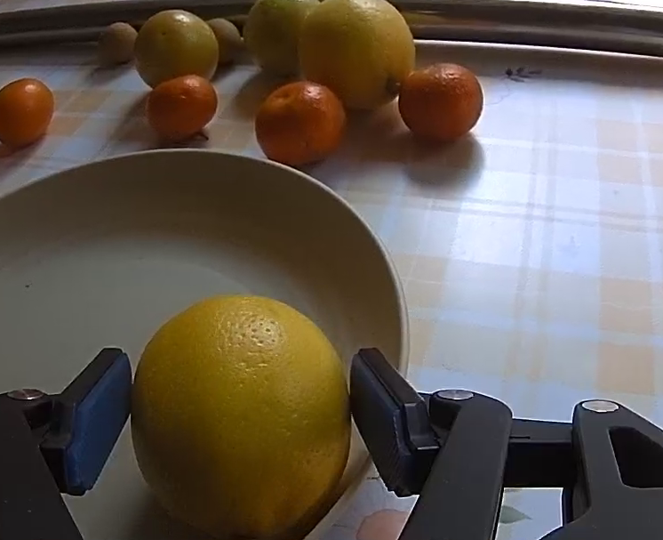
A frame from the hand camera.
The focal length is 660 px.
The distance between the lens and the large orange near (243, 411) is 11.7 centimeters.
The depth of the spot at pixel (570, 20) is 32.4 centimeters.
The distance from the camera to the spot at pixel (60, 203) comes out to 25.7 centimeters.
